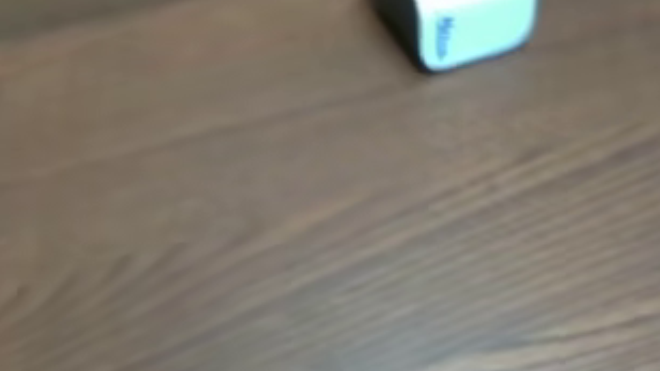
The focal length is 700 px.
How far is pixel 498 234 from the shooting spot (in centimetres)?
40.8

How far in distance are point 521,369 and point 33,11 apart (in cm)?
45.1

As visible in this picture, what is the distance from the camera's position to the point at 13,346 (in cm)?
36.6

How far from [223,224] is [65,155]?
0.130 meters

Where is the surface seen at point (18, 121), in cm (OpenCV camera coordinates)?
(-22.3, -4.6, 48.7)

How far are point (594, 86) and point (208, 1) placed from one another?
305 mm

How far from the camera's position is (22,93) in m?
0.507

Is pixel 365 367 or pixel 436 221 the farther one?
pixel 436 221

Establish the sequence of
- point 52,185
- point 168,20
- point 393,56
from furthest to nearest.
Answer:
point 168,20
point 393,56
point 52,185

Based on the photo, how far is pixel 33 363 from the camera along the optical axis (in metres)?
0.359

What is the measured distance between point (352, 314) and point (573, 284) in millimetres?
121

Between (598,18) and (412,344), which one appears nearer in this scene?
(412,344)

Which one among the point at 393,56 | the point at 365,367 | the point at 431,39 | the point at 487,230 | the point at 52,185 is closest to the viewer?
the point at 365,367

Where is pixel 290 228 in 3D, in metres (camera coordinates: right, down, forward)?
(-0.024, 0.026, 0.416)

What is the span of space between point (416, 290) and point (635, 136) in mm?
187

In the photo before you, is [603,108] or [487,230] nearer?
[487,230]

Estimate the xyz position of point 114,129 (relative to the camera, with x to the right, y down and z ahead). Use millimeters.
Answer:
(-150, -38, 477)

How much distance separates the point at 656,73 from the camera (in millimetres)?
496

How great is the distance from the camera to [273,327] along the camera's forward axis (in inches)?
14.60

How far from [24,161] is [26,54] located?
12.2cm

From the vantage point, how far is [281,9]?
56.2 centimetres

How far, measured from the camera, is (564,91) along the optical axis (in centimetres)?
48.8

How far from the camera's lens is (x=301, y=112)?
1.582 feet
